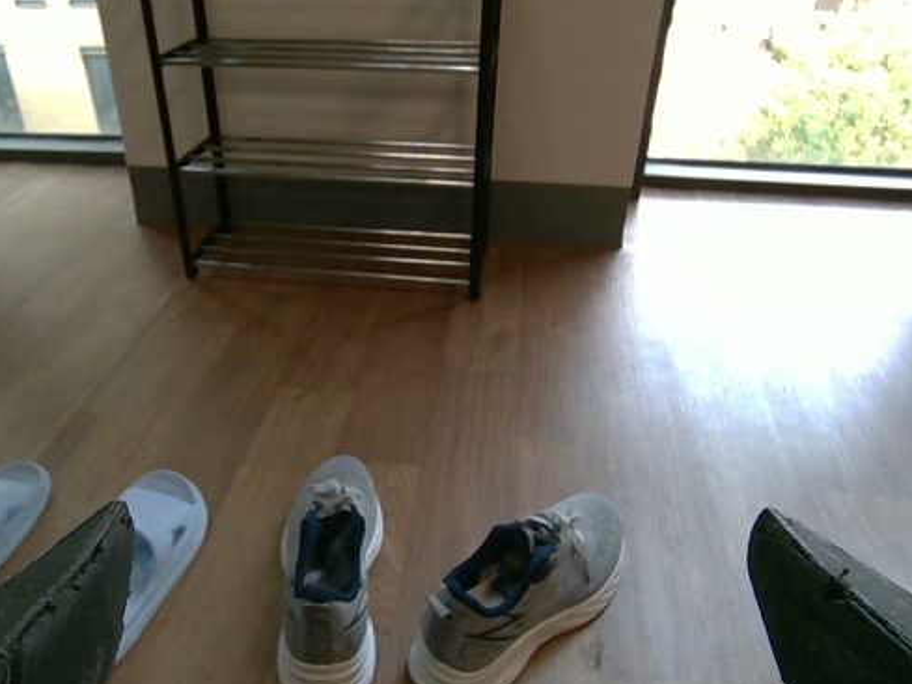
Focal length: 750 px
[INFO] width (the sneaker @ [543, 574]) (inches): 3.8
